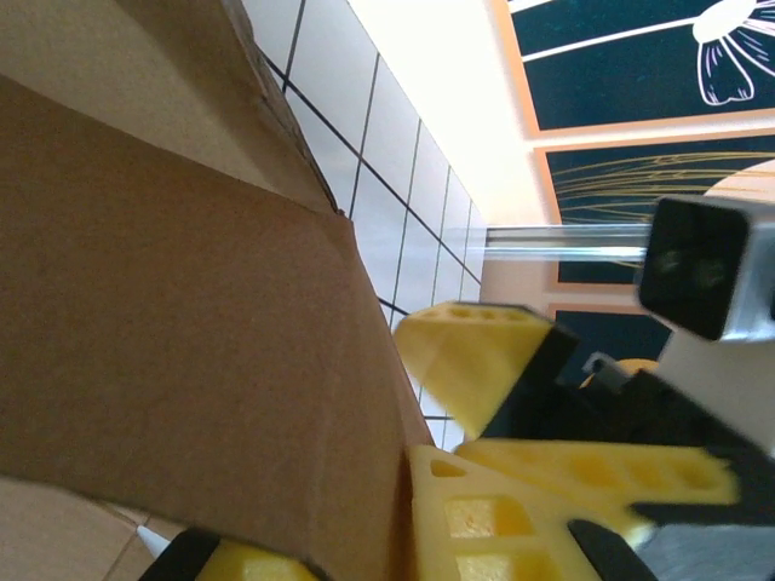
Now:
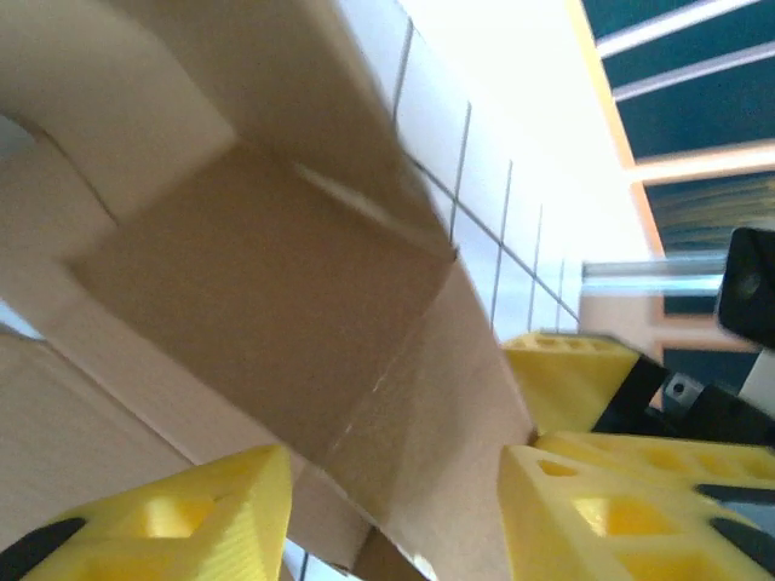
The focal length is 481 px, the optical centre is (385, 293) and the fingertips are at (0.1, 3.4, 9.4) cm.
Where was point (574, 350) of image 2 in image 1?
[487, 320]
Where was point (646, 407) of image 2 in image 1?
[556, 376]
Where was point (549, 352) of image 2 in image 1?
[461, 323]
